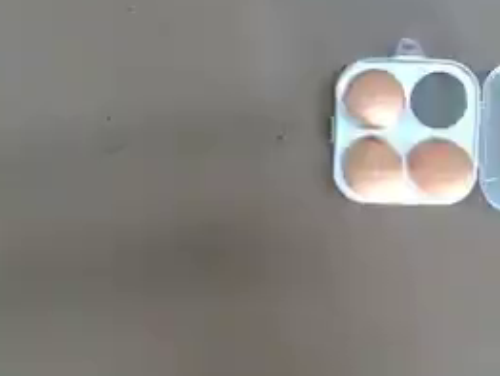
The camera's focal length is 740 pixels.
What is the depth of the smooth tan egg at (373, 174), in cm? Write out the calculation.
Physical size: about 4.3 cm
Endpoints: (373, 138), (373, 199)
Size in pixels = 199 - 138 = 61 px
Distance from the camera = focal length * physical size / size in pixels = 740 * 4.3 / 61 = 52.2 cm
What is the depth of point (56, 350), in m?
0.587
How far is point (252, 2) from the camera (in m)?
0.550
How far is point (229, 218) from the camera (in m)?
0.569
